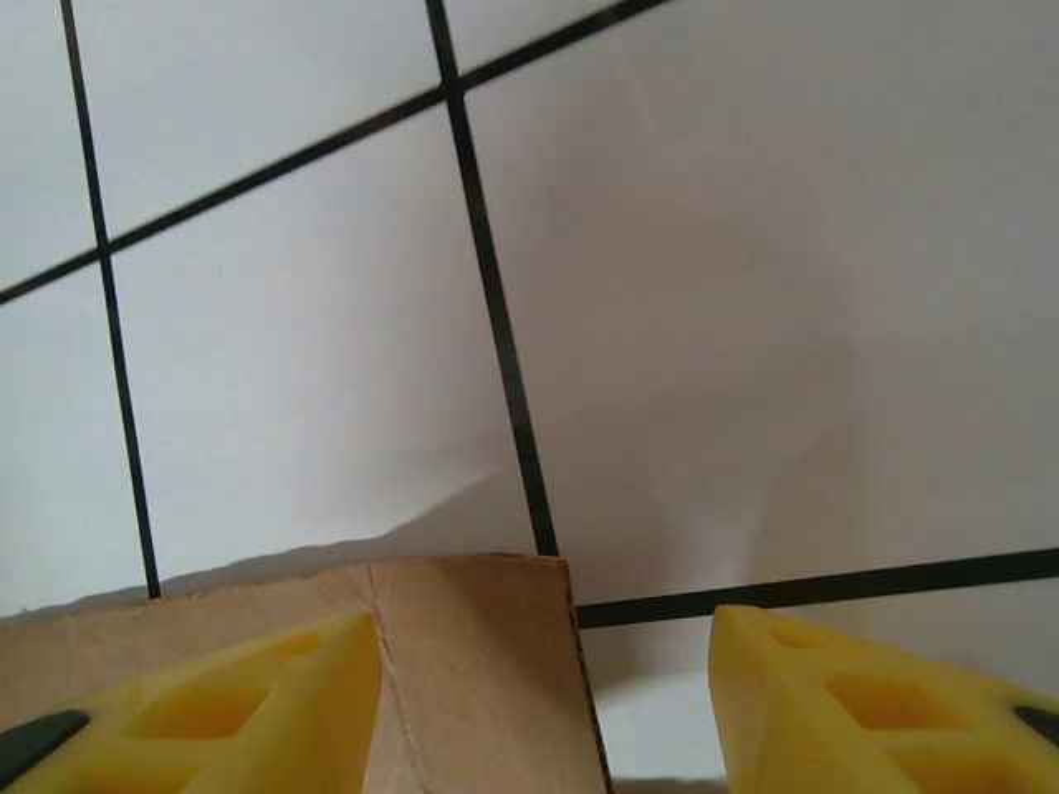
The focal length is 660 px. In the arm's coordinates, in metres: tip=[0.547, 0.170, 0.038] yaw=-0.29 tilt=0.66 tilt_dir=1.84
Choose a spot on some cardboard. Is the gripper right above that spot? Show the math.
Cardboard: pixel (487, 702)
Where the gripper would land: (588, 612)
Gap right in the picture ~ -0.017 m
Gap up in the picture ~ -0.016 m
Picture right, in the arm's axes = (cos(yaw), sin(yaw)) = (cos(-0.29), sin(-0.29)) = (0.958, -0.286)
Picture up, in the arm's axes = (-sin(yaw), cos(yaw)) = (0.286, 0.958)
Move = gap right * picture right + gap up * picture up = -0.017 * (0.958, -0.286) + (-0.016) * (0.286, 0.958) = (-0.021, -0.010) m
Target = tip + move = (0.547, 0.170) + (-0.021, -0.010) = (0.526, 0.160) m
Length of the move = sqrt((-0.021)**2 + (-0.010)**2) = 0.023 m
Lined up (within 0.02 m)? 0.023 >= 0.02, so no
